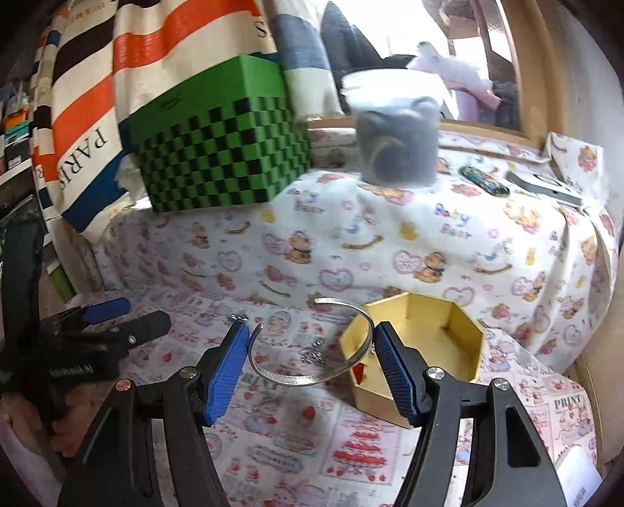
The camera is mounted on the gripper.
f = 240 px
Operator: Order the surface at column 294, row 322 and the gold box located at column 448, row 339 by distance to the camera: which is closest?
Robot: the gold box located at column 448, row 339
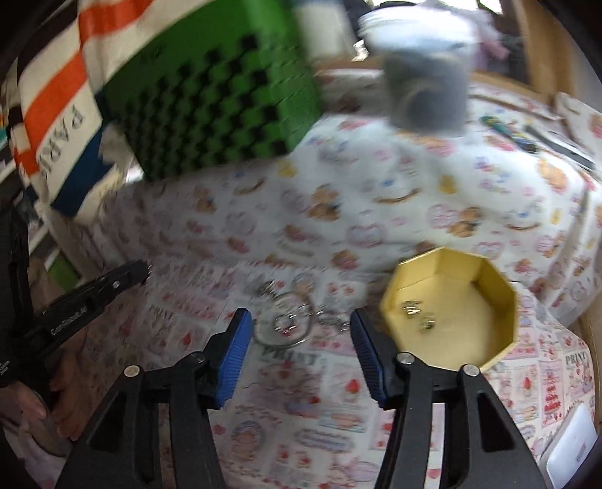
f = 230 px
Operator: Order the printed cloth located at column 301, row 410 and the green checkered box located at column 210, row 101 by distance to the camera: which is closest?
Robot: the green checkered box
